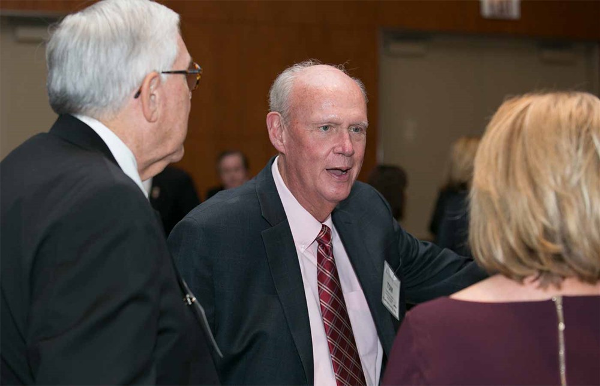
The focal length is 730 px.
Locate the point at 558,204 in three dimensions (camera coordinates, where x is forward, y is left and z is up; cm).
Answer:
(136, -48, -2)

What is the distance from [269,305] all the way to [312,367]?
22cm

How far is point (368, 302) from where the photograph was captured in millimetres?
2338

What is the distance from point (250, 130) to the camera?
754 cm

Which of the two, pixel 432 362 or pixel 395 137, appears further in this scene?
pixel 395 137

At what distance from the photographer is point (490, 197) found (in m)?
1.42

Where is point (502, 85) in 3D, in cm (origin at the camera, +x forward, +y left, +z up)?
(888, -245, 130)

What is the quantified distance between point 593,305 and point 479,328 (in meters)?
0.22

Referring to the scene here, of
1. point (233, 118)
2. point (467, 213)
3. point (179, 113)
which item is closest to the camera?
point (179, 113)

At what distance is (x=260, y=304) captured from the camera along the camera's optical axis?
2.17 m

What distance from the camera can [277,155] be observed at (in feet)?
8.57

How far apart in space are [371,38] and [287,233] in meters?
6.02

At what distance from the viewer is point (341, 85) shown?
8.13 ft

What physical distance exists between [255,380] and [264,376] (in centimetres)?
3

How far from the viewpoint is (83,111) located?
1509mm

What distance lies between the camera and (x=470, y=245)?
4.99 ft

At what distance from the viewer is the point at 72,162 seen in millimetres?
1412

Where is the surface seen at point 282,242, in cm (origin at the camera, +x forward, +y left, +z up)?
(229, 6, -15)

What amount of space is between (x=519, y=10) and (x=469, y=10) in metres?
0.68

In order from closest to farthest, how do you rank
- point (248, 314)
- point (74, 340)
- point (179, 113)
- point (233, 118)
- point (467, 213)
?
point (74, 340)
point (179, 113)
point (248, 314)
point (467, 213)
point (233, 118)

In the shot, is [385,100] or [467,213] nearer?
[467,213]

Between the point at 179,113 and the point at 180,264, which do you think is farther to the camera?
the point at 180,264

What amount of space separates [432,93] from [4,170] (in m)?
7.57
